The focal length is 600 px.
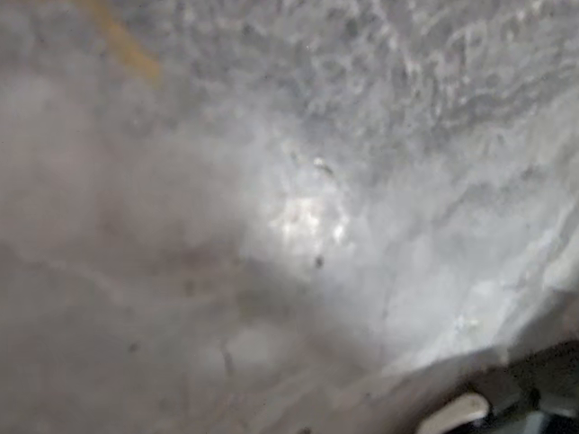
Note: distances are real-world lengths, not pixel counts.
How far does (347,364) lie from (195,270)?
0.089ft

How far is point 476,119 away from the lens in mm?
73

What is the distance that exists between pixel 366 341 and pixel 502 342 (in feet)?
0.090

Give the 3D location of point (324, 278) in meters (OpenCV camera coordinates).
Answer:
(0.005, 0.007, 0.077)

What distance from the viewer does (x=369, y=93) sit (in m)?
0.067

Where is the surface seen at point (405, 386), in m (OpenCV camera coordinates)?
(0.018, 0.024, 0.092)

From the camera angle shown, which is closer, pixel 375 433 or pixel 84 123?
pixel 84 123

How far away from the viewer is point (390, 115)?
2.71 inches

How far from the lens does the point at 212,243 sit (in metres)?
0.069

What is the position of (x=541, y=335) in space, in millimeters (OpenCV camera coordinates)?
(44, 19, 100)

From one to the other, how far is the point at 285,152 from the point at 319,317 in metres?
0.023

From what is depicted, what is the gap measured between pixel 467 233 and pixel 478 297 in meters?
0.012

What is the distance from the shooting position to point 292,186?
69 mm

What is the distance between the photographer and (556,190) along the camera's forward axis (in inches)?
3.34

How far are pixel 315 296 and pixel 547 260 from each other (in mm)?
41

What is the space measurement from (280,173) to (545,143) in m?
0.039

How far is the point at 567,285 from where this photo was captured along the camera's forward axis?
0.097 m

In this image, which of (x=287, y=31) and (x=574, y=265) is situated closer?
(x=287, y=31)

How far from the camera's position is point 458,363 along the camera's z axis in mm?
94

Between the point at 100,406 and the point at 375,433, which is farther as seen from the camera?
the point at 375,433

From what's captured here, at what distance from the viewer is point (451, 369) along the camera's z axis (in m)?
0.094
